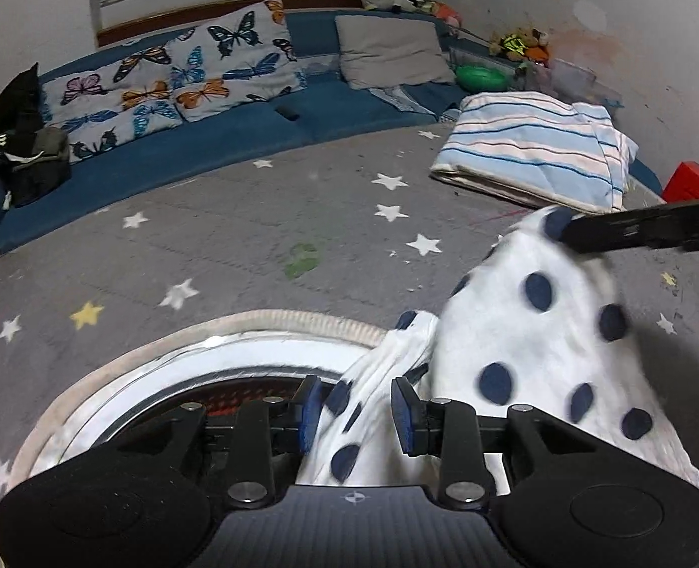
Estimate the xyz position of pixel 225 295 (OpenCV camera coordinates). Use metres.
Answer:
(-0.079, 0.007, 0.230)

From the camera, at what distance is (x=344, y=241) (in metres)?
0.27

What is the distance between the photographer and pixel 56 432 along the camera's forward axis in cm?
15.3

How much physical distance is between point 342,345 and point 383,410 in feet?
0.18

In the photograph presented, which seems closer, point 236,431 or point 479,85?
point 236,431

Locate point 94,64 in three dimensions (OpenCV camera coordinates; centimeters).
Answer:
(-106.6, -92.5, 108.6)

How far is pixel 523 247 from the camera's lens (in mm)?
158

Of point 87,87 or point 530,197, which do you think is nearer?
point 530,197

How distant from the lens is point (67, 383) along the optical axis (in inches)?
6.93

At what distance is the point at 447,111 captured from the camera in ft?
4.54

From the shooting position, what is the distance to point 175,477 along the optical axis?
5.7 centimetres

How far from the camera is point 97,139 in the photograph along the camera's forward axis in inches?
43.25

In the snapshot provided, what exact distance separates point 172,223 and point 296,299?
13.8 cm

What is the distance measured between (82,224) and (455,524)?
1.219 ft

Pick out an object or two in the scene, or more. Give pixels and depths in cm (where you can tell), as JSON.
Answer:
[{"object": "folded blue-and-white striped blanket", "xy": [535, 158], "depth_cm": 31.9}, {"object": "blue couch", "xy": [203, 153], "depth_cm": 107.1}, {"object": "red box", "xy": [695, 183]}]

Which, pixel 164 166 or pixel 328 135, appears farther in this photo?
pixel 328 135

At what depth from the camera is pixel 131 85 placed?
117.5 centimetres

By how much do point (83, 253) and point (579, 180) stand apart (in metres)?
0.45
